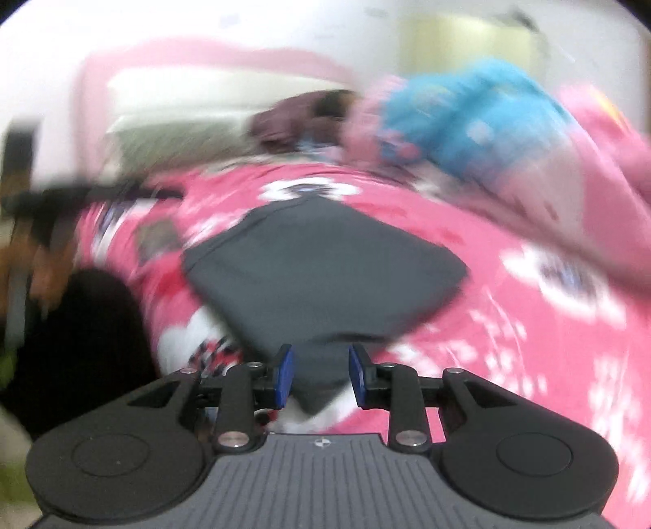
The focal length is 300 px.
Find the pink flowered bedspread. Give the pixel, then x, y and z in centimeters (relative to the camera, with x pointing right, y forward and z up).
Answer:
(509, 326), at (19.2, 26.4, -4.9)

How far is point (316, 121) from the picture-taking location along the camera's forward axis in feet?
3.595

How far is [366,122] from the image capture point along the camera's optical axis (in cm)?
91.8

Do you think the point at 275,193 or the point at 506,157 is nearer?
the point at 506,157

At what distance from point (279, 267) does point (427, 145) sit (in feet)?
2.085

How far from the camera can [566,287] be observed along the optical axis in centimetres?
34.6

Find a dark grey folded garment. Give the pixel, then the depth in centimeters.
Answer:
(322,268), 29.1 centimeters

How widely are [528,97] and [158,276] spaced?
79.8cm

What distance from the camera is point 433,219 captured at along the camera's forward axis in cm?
56.8

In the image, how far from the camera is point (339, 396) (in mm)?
187

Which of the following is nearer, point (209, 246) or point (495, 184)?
point (209, 246)

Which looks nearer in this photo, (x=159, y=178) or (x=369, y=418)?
(x=369, y=418)

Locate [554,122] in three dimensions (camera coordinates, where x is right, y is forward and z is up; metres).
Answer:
(0.434, 0.380, 0.290)

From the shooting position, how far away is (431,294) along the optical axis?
0.906 feet

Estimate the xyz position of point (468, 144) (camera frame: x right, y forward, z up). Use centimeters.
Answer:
(33.7, 58.9, 30.8)

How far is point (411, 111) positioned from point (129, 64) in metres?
0.982

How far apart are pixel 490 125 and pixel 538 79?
1719 mm

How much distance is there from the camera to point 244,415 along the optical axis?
6.3 centimetres

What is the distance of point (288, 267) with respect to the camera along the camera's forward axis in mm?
290
